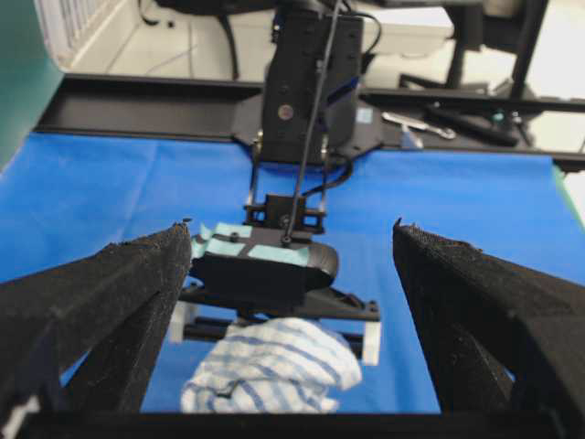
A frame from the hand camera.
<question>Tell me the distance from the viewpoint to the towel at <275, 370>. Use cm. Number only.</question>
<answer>32.1</answer>
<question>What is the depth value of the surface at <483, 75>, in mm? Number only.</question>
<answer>2563</answer>
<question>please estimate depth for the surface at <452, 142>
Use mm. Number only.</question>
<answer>830</answer>
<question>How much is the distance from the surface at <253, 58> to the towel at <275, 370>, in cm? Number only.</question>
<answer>123.9</answer>
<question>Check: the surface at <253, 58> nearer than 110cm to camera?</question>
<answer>no</answer>
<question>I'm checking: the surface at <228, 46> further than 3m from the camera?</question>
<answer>no</answer>
